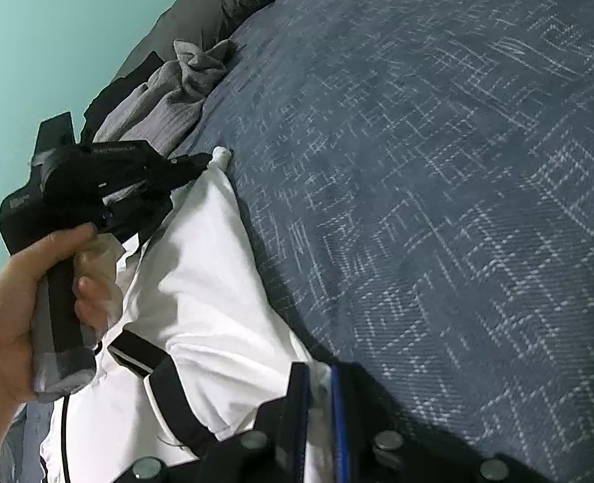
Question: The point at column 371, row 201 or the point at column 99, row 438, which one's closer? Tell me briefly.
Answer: The point at column 371, row 201 is nearer the lens.

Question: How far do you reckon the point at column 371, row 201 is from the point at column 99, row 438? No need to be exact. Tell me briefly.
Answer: Just about 31 centimetres.

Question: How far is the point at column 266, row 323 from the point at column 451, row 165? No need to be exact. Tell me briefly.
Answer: 10 centimetres or so.

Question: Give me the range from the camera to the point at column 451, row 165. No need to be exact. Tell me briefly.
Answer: Estimated at 11 centimetres.

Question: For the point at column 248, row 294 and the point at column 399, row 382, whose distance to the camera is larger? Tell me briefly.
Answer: The point at column 248, row 294, I'd say.

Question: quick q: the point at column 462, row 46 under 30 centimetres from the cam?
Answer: yes

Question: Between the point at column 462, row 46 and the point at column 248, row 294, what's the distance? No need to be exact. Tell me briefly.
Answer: Around 16 centimetres.

